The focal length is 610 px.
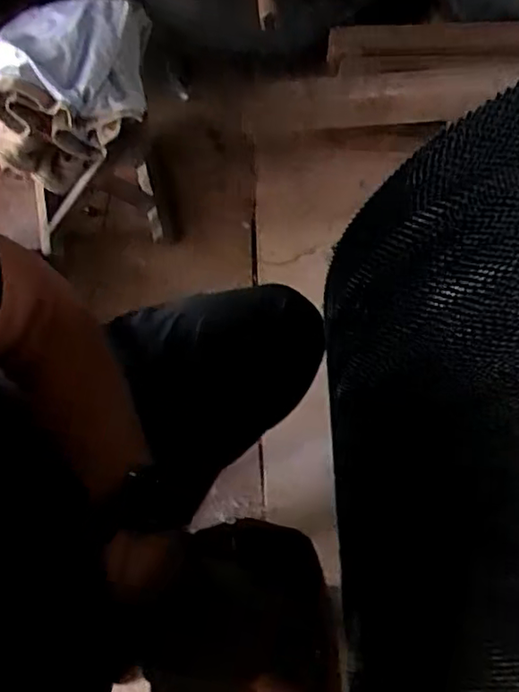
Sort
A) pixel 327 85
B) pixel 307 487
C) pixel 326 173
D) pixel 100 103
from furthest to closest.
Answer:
pixel 326 173 → pixel 327 85 → pixel 307 487 → pixel 100 103

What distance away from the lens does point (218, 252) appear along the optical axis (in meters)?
1.200

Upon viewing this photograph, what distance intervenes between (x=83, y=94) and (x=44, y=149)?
4.38 inches

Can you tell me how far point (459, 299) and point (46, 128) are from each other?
65.8 cm

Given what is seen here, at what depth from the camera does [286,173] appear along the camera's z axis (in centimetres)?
127.6

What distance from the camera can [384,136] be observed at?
119.4 centimetres

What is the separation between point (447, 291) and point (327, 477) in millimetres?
539

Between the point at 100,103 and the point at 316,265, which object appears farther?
the point at 316,265

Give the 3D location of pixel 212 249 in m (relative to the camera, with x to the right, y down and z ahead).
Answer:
(-0.093, -0.194, 1.206)

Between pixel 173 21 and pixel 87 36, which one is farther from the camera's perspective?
pixel 173 21

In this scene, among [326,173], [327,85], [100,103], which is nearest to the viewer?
[100,103]

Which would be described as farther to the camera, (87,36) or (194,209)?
(194,209)

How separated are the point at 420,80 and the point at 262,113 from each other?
1.039 feet

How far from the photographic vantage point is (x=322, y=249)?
1137mm

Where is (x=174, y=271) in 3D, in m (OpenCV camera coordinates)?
(-0.170, -0.152, 1.214)

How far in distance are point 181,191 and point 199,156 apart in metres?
0.085

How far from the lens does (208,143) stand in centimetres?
132.4

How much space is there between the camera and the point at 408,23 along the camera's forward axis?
1.212 meters

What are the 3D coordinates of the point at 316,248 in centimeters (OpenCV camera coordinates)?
(10.7, -18.7, 113.9)

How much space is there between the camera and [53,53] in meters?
0.869

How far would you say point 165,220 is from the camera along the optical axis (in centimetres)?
123.4

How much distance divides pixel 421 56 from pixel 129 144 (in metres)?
0.659

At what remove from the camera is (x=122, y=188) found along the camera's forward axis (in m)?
1.144
